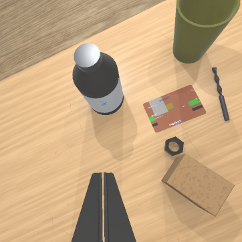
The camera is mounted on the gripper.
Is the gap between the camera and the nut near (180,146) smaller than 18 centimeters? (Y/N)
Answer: N
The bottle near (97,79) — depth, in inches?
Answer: 10.0 inches
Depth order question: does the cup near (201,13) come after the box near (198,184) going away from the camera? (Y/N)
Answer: Y
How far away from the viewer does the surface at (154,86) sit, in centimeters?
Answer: 36.9 centimeters
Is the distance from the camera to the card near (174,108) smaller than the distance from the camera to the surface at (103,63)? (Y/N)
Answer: N
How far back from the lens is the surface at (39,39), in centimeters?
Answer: 140.7 centimeters
